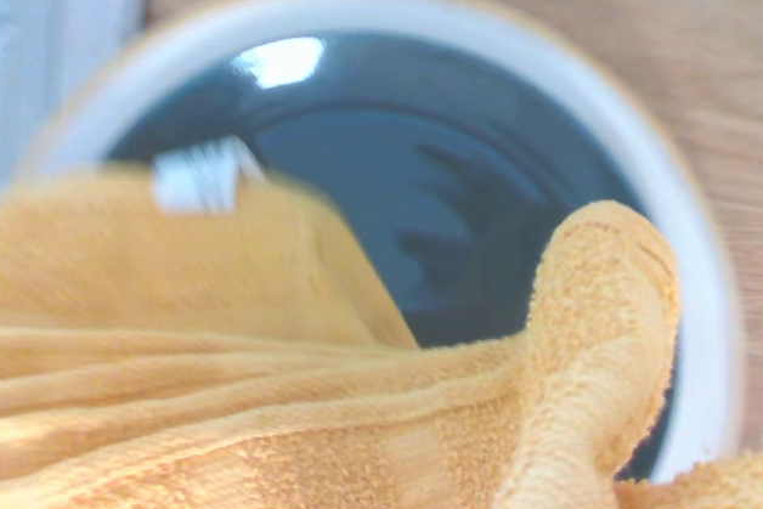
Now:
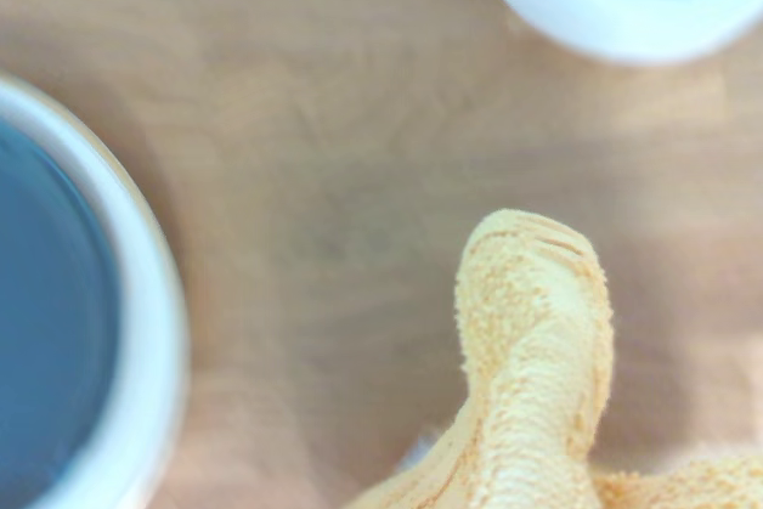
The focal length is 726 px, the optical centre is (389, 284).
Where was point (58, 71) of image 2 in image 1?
[612, 53]
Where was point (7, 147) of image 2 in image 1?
[538, 154]
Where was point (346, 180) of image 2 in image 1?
out of view
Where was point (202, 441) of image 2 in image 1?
out of view
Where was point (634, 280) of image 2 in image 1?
out of view
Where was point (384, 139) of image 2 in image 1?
out of view
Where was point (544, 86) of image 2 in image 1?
out of view
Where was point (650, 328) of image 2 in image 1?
out of view
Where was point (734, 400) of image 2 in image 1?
out of view
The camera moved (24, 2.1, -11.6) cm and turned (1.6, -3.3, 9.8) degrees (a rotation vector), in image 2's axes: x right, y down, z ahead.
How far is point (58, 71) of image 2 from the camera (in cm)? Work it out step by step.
Match in image 1: (612, 53)
Lens distortion: small
Without the rotation = (612, 53) rotated by (-1.6, 3.3, -9.8) degrees = (615, 33)
Parallax in x = 615 − 58 = 557 px
Pixels from centre = 615 − 389 = 226 px
Depth = (focal length × move right − pixels from centre × move ahead) / parallax = (726 × 24 − 226 × (-11.6)) / 557 = (17424 − (-2621.6)) / 557 = 20045.6 / 557 = 36.0 cm
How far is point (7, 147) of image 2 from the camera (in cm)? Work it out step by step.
Match in image 1: (538, 154)
Lens distortion: small
Without the rotation = (538, 154) rotated by (-1.6, 3.3, -9.8) degrees = (558, 146)
Parallax in x = 558 − 7 = 551 px
Pixels from centre = 558 − 389 = 169 px
Depth = (focal length × move right − pixels from centre × move ahead) / parallax = (726 × 24 − 169 × (-11.6)) / 551 = (17424 − (-1960.4)) / 551 = 19384.4 / 551 = 35.2 cm
